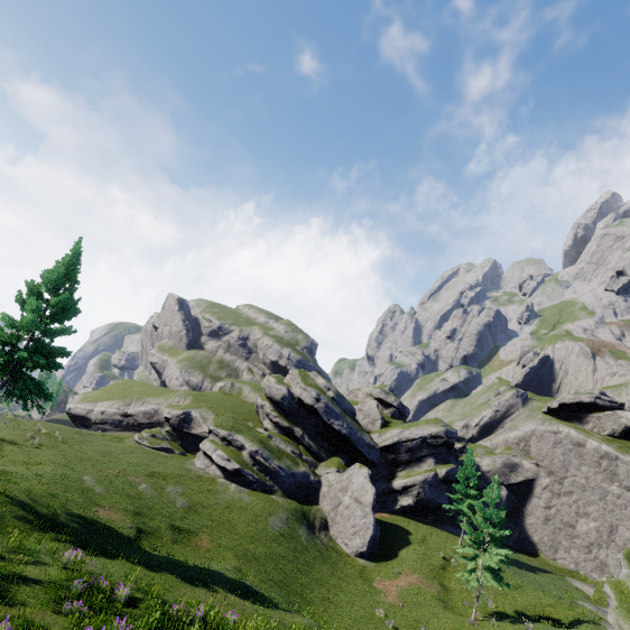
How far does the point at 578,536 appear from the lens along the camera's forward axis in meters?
44.1

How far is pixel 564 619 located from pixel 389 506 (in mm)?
19884

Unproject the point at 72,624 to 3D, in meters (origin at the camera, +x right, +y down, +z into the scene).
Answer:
(-7.52, 9.63, 10.63)

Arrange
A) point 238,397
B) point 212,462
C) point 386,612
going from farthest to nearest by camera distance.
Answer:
1. point 238,397
2. point 212,462
3. point 386,612

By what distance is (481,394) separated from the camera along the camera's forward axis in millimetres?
77970

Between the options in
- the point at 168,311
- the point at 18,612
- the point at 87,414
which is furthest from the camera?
the point at 168,311

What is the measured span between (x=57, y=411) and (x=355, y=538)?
231 ft

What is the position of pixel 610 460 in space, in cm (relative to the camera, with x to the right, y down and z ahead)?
(3656, 1819, 4414)

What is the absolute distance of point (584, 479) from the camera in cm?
4564

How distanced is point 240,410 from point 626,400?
63.7m

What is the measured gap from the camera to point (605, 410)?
2082 inches

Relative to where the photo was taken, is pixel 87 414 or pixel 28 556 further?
pixel 87 414

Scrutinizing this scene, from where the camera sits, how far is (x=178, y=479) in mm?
35247

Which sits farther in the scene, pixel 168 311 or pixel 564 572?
pixel 168 311

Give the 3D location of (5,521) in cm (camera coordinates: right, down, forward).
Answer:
(-1582, 1061, 1768)

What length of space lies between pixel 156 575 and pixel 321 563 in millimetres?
19020

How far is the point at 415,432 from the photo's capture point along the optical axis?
4845 cm

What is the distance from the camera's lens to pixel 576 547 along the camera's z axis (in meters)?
43.7

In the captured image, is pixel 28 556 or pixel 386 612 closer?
pixel 28 556

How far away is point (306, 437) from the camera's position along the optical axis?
4709 cm

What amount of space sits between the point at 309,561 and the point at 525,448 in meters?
38.8

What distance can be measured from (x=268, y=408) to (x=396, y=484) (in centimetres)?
1962

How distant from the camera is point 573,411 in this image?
177 ft
